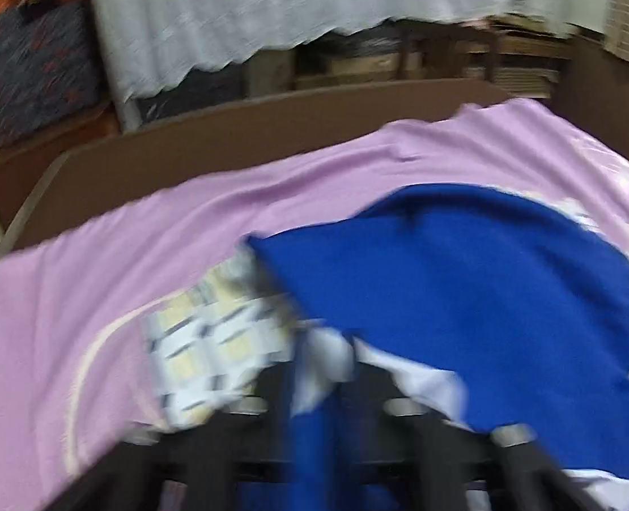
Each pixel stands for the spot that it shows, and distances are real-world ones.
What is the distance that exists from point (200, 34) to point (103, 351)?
0.957 m

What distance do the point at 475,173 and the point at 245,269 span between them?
253 mm

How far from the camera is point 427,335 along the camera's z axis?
0.158 m

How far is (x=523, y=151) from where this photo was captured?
353 millimetres

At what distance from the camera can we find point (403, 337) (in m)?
0.154

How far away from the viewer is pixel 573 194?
293 millimetres

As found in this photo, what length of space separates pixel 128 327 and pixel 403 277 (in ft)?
0.587

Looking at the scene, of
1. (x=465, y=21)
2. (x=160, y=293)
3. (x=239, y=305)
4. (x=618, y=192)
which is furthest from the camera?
(x=465, y=21)

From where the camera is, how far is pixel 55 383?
0.174m

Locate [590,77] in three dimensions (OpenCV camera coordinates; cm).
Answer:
(124.9, -81.2, 105.4)

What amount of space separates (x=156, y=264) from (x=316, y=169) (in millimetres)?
166

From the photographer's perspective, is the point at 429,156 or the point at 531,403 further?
the point at 429,156

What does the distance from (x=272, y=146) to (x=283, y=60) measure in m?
0.847

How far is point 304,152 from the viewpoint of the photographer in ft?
1.238

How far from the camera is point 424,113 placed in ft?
1.501

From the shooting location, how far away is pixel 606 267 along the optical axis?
0.563 feet

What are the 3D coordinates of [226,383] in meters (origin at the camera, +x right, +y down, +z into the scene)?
(-0.045, 0.065, 0.166)

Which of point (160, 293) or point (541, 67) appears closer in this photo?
point (160, 293)

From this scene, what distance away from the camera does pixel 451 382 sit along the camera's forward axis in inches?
5.59

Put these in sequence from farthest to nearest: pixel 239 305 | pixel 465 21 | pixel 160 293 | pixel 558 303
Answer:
pixel 465 21
pixel 160 293
pixel 239 305
pixel 558 303

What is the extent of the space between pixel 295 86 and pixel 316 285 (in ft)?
3.739

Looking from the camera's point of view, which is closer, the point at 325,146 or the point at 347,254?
the point at 347,254

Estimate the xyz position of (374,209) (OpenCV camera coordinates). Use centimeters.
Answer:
(3.9, -3.0, 22.4)
